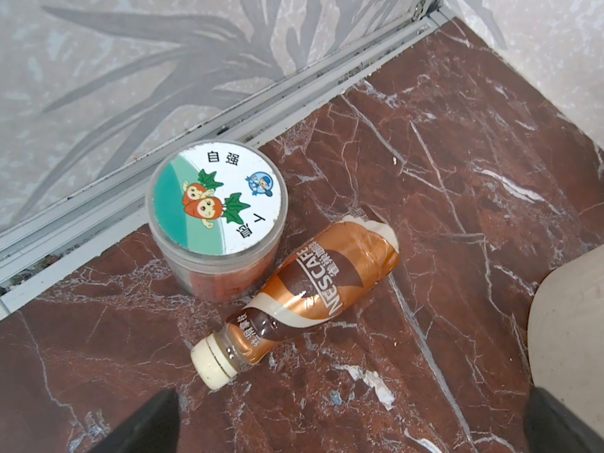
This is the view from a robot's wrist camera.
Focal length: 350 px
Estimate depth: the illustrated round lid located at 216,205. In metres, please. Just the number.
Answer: 0.223
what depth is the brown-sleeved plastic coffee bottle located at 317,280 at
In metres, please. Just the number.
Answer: 0.247
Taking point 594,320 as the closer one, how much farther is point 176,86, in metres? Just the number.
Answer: 0.099
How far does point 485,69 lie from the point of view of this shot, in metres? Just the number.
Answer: 0.464
